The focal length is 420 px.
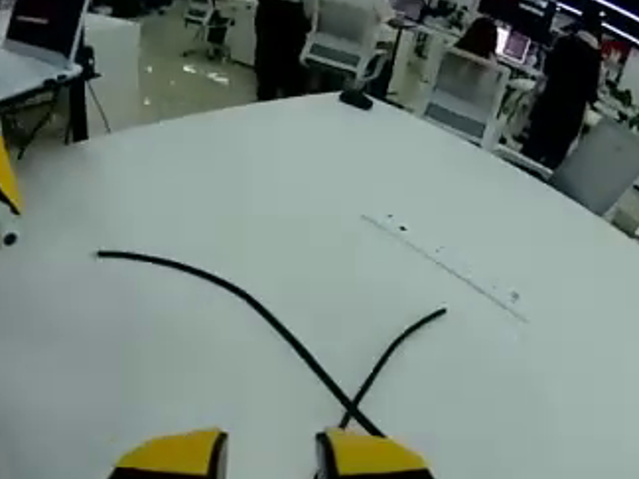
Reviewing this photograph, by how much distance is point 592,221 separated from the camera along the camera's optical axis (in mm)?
871

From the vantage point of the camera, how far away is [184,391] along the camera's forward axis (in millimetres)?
330

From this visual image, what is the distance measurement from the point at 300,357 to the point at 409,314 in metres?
0.15

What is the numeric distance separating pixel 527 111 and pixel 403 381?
2.80 meters

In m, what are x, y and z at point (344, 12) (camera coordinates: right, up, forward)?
(0.210, 1.641, 2.699)

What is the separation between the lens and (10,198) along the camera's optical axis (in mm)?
191

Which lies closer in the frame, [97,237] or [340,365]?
[340,365]

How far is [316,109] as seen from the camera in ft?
3.38

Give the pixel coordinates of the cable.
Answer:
(251, 300)

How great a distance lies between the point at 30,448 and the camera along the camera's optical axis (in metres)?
0.24

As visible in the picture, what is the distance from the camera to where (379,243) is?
57.9cm

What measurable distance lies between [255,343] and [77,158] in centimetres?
47.5

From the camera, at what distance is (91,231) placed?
471 millimetres

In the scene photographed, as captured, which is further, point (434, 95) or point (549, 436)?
point (434, 95)

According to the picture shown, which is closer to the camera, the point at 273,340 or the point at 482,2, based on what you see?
the point at 273,340

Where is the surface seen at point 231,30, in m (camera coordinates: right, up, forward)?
(-0.963, 2.428, 4.305)

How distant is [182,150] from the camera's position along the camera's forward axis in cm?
69.7

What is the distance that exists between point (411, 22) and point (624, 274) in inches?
135.96
